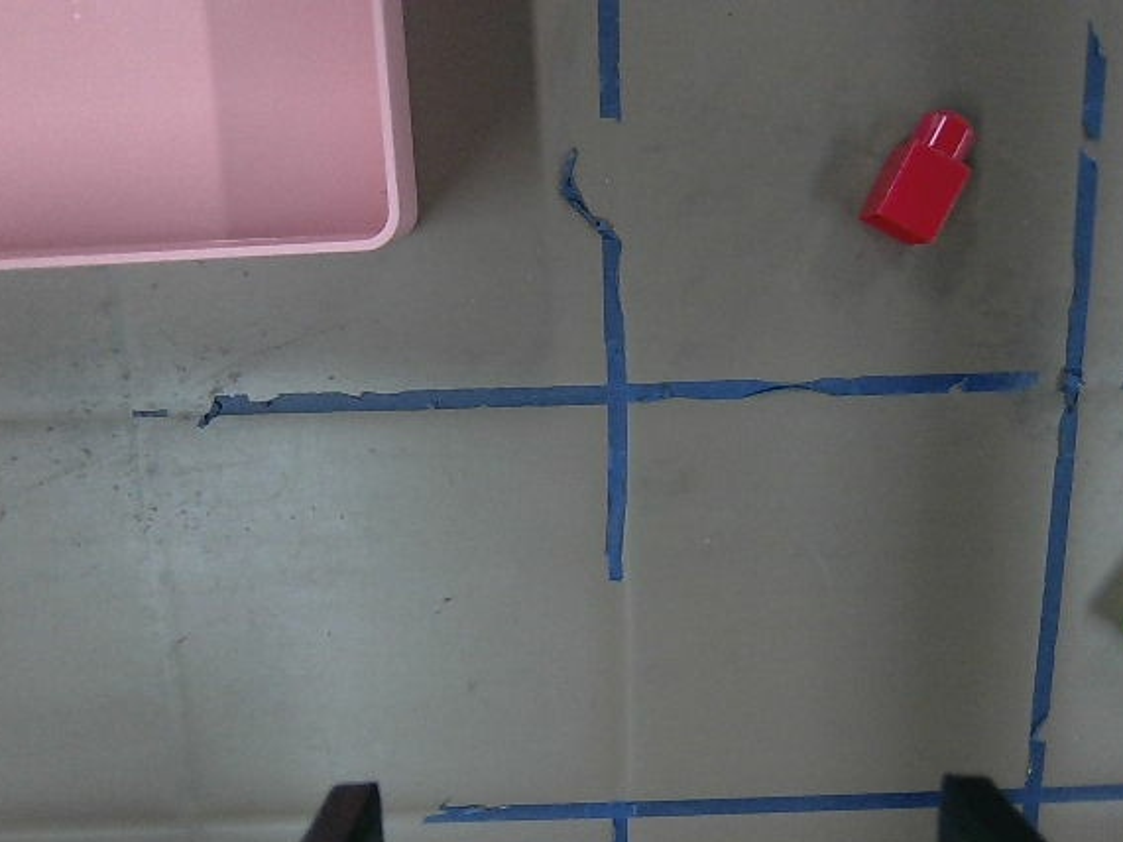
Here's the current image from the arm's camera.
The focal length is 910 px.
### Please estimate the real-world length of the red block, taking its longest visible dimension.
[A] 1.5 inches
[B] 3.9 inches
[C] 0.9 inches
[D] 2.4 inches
D

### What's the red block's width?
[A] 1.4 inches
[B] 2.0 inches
A

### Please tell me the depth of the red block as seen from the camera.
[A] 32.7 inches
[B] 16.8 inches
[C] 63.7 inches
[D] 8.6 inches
B

